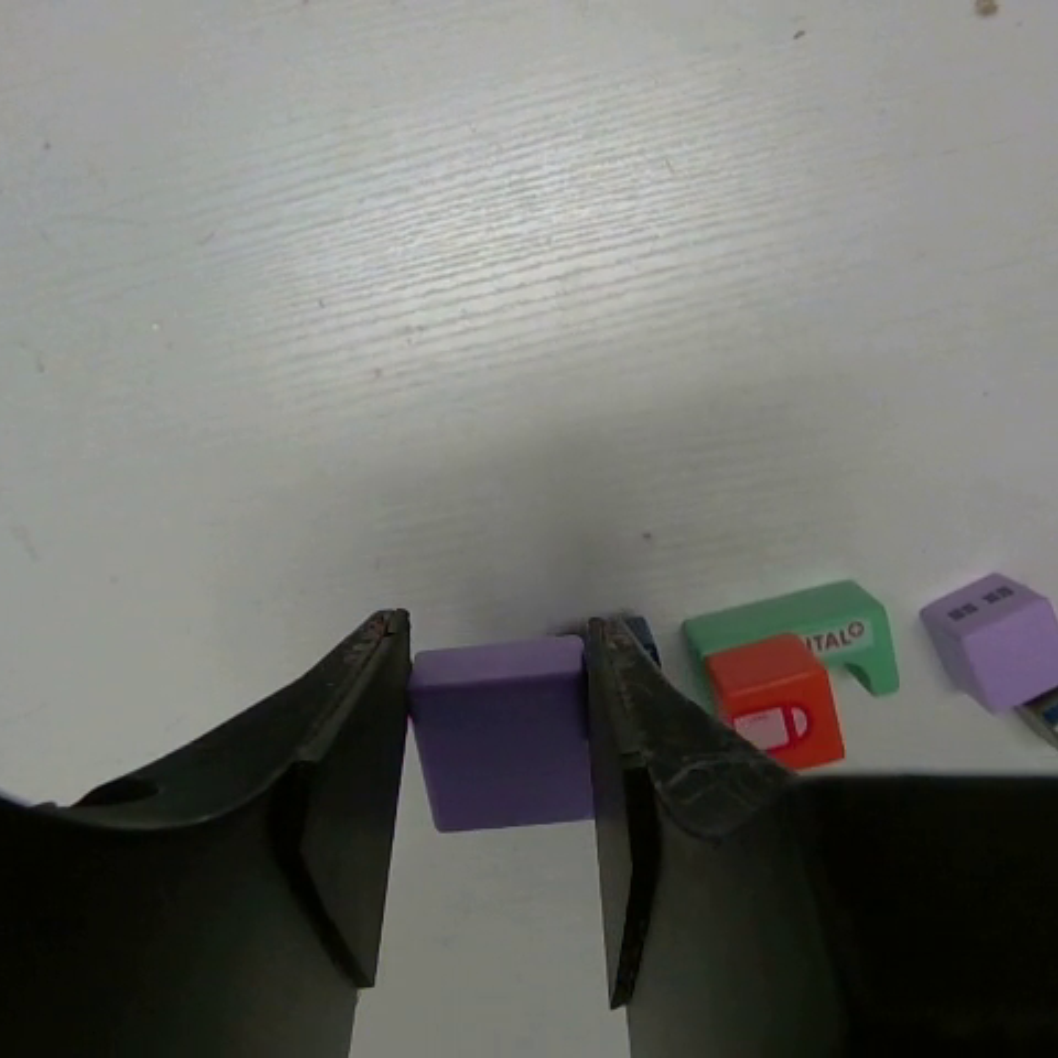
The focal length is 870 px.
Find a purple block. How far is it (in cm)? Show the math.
Location: (499, 730)
Edge pixels: (494, 645), (508, 828)
Size in the image = sqrt((508 - 494)^2 + (828 - 645)^2) = 184 px
Actual size ≈ 3.3 cm
Distance from the camera = focal length * actual size / size in the image = 870 * 3.3 / 184 = 15.6 cm
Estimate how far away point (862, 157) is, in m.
0.264
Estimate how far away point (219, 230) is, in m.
0.269
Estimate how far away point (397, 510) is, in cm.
28.8
